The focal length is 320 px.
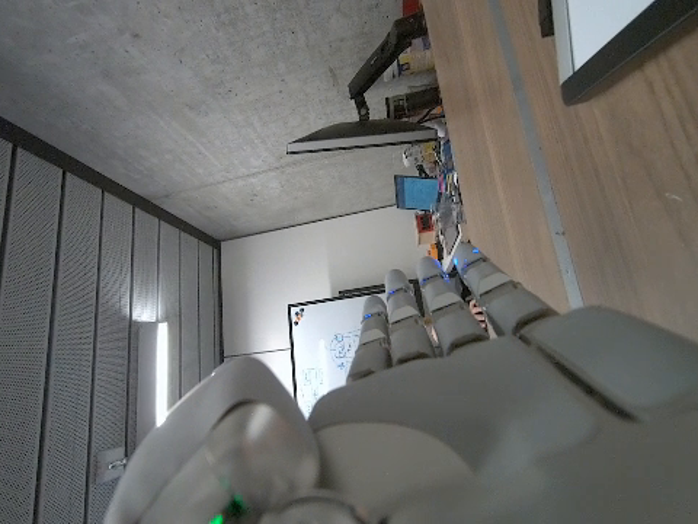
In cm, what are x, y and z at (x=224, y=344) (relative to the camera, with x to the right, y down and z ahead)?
(-95.8, 58.1, 237.9)

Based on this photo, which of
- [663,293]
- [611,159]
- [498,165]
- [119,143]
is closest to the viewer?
[663,293]

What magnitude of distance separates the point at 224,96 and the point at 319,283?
1.359 meters

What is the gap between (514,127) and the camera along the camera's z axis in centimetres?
31.7

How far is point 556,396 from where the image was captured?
0.239 ft

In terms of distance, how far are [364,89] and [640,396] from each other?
1.043 metres

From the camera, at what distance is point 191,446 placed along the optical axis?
0.217 feet

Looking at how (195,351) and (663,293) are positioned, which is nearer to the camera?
(663,293)

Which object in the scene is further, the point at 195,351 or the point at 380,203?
the point at 380,203

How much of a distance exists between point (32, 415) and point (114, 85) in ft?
3.949

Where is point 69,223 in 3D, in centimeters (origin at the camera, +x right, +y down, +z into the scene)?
(-129.7, -16.3, 140.6)

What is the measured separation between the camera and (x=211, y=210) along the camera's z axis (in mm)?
2119

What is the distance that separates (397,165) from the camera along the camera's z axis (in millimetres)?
1990

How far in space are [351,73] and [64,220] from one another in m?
1.405

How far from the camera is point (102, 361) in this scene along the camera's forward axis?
143.9 cm

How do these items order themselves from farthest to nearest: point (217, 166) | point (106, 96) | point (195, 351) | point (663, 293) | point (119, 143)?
1. point (195, 351)
2. point (217, 166)
3. point (119, 143)
4. point (106, 96)
5. point (663, 293)

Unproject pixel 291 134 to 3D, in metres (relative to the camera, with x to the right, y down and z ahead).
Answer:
(-0.289, -0.573, 1.600)

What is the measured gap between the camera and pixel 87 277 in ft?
4.744

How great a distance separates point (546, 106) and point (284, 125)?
4.773 feet

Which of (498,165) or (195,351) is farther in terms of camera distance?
(195,351)

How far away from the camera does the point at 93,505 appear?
1.268 meters

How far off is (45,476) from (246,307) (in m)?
1.424

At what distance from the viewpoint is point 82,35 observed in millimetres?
1016
